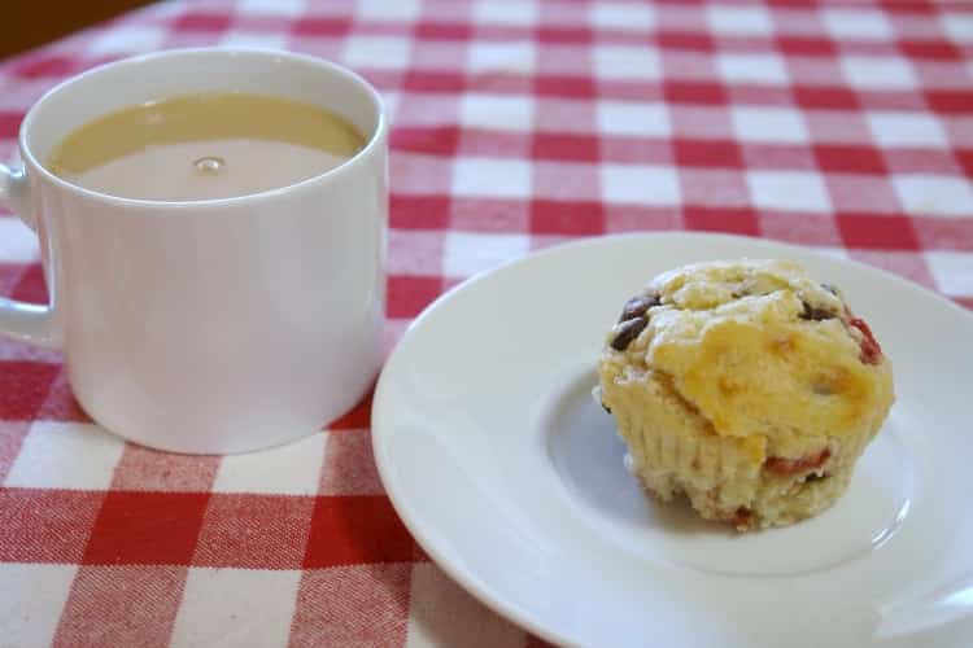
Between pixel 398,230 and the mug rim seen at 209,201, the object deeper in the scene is pixel 398,230.
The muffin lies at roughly 13 in from the camera.
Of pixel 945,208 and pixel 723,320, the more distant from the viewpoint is pixel 945,208.
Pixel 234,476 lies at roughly 14 in from the camera.
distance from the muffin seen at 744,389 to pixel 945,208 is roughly 7 in
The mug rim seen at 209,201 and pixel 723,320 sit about 4 in from each other.
